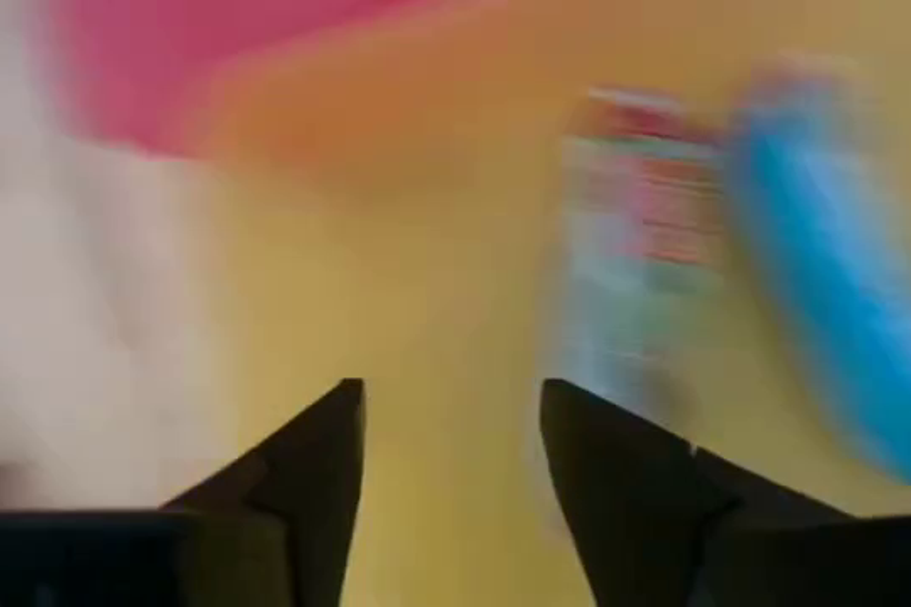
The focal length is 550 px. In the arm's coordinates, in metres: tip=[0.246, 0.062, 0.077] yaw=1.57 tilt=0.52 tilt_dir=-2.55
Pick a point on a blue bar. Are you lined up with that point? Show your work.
Blue bar: at (825, 287)
Going straight down, the gripper lands at: (507, 375)
Gap right in the picture ≈ 0.089 m
Gap up in the picture ≈ 0.027 m
Picture right, in the arm's axes = (cos(yaw), sin(yaw)) = (cos(1.57), sin(1.57)) = (0.001, 1.000)
Picture up, in the arm's axes = (-sin(yaw), cos(yaw)) = (-1.000, 0.001)
Move = gap right · picture right + gap up · picture up = 0.089 · (0.001, 1.000) + 0.027 · (-1.000, 0.001) = (-0.027, 0.089) m
Target = tip + move = (0.246, 0.062) + (-0.027, 0.089) = (0.219, 0.151) m
Distance to move = √((-0.027)² + 0.089²) = 0.093 m
Lined up (within 0.02 m)? 0.093 ≥ 0.02, so no
